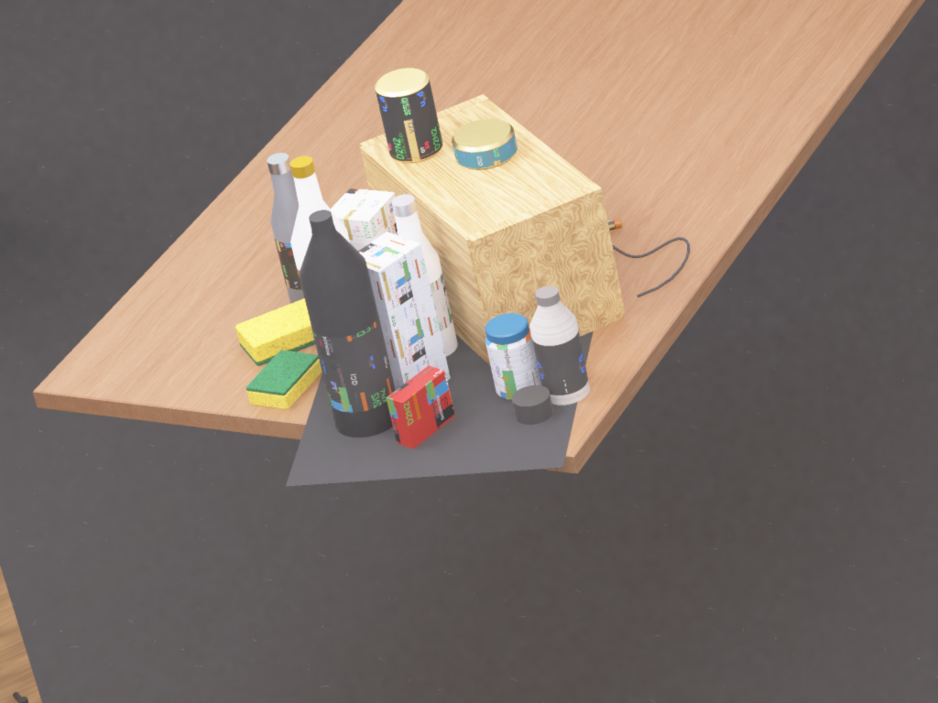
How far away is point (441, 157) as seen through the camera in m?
5.044

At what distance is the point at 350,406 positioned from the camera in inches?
190.55

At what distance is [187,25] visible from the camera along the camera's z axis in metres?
7.933

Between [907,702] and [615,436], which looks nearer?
[907,702]

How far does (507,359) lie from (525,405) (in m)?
0.068

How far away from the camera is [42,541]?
20.800ft

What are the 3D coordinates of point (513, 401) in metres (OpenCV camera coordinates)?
(0.057, 0.064, 4.817)

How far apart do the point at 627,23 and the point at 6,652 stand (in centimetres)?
163.2

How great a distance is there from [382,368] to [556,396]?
0.228 metres

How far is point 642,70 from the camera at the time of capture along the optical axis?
5582 millimetres

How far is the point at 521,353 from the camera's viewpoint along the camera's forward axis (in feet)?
15.847

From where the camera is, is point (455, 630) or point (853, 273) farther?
point (853, 273)

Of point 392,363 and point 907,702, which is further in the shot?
point 907,702

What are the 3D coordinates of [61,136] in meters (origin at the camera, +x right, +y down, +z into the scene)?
(-0.827, -0.436, 7.600)

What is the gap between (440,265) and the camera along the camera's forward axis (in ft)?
16.237

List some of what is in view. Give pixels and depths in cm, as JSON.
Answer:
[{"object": "jar", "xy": [511, 353], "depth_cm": 482.6}]

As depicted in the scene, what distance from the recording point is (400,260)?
189.69 inches

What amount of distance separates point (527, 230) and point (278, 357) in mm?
400
